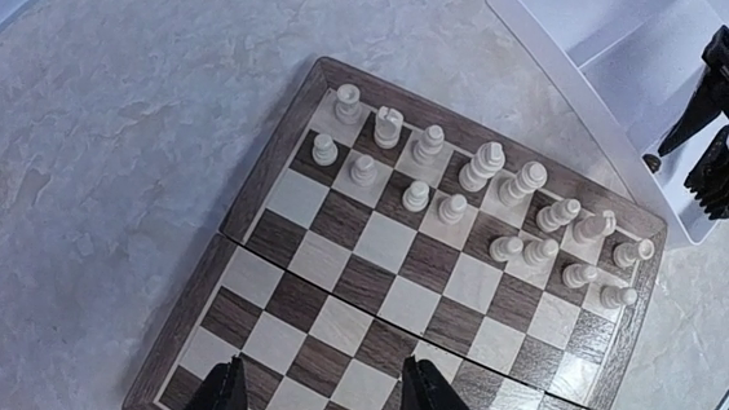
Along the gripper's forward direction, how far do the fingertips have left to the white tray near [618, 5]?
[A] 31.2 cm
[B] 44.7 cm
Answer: [A] 31.2 cm
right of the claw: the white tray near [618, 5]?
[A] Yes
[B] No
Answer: [A] Yes
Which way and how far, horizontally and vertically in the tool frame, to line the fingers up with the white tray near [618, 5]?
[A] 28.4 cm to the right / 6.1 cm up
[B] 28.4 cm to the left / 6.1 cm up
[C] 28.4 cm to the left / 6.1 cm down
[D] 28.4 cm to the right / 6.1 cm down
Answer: [A] 28.4 cm to the right / 6.1 cm up
